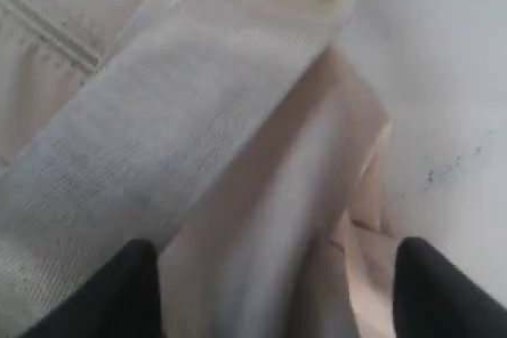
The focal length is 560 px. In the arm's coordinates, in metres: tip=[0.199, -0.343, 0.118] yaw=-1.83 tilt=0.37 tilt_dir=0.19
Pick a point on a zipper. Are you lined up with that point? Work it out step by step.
Zipper: pixel (70, 38)
Spot straight below the gripper: (275, 279)
Offset right in the image: about -0.064 m
Offset up in the image: about 0.057 m
Image right, in the arm's axes = (cos(yaw), sin(yaw)) = (cos(-1.83), sin(-1.83)) = (-0.256, -0.967)
Image up, in the arm's axes = (-sin(yaw), cos(yaw)) = (0.967, -0.256)
Move = offset right * image right + offset up * image up = -0.064 * (-0.256, -0.967) + 0.057 * (0.967, -0.256) = (0.072, 0.047) m
New position = tip + move = (0.199, -0.343) + (0.072, 0.047) = (0.271, -0.296) m
Length of the move = sqrt(0.072^2 + 0.047^2) = 0.086 m
Lined up (within 0.02 m)? 0.086 >= 0.02, so no
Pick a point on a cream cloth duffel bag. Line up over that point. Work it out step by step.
Cream cloth duffel bag: pixel (222, 137)
Spot straight below the gripper: (275, 279)
Offset right in the image: about -0.011 m
Offset up in the image: about 0.030 m
Image right, in the arm's axes = (cos(yaw), sin(yaw)) = (cos(-1.83), sin(-1.83)) = (-0.256, -0.967)
Image up, in the arm's axes = (-sin(yaw), cos(yaw)) = (0.967, -0.256)
Move = offset right * image right + offset up * image up = -0.011 * (-0.256, -0.967) + 0.030 * (0.967, -0.256) = (0.032, 0.003) m
New position = tip + move = (0.199, -0.343) + (0.032, 0.003) = (0.231, -0.340) m
Length of the move = sqrt(0.032^2 + 0.003^2) = 0.032 m
Already lined up (within 0.02 m)? 0.032 >= 0.02, so no
